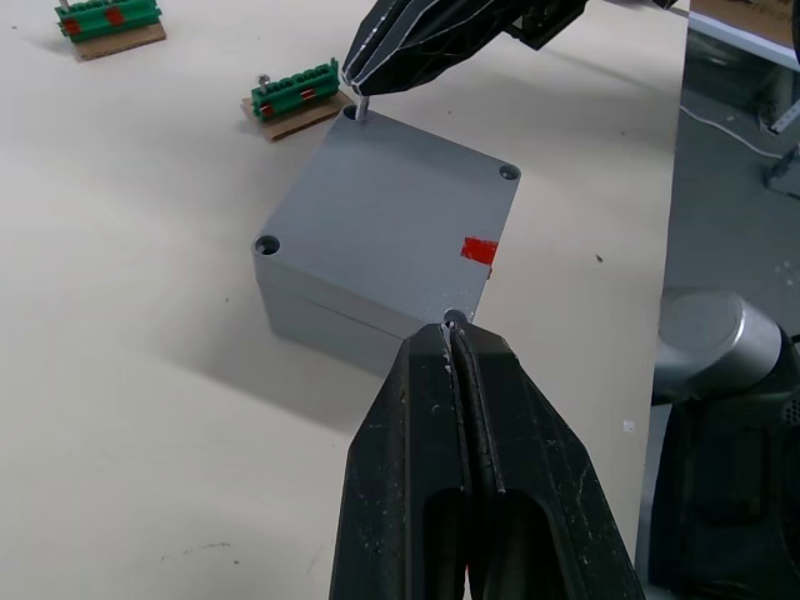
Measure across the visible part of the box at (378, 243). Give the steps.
Actual size ≈ 7.0 cm
Endpoints: (280, 206), (483, 283)
Size in pixels = sqrt((483 - 280)^2 + (283 - 206)^2) = 217 px
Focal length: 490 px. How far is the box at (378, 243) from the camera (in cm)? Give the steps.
Distance from the camera = focal length * actual size / size in pixels = 490 * 7.0 / 217 = 15.8 cm
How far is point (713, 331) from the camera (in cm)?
35.2
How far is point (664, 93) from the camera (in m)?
0.311
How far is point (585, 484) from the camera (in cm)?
6.1
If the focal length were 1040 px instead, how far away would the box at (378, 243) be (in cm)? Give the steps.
Distance from the camera = focal length * actual size / size in pixels = 1040 * 7.0 / 217 = 33.5 cm
